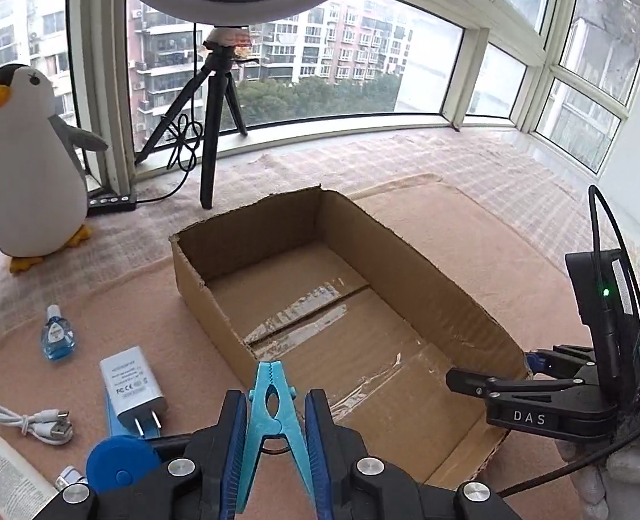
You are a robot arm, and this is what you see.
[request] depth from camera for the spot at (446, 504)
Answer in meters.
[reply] about 0.064 m
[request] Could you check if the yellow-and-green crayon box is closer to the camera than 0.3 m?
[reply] no yellow-and-green crayon box in view
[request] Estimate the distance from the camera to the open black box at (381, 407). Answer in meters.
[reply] not in the image
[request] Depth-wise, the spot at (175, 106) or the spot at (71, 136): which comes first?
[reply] the spot at (71, 136)
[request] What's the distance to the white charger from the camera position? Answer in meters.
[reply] about 0.184 m
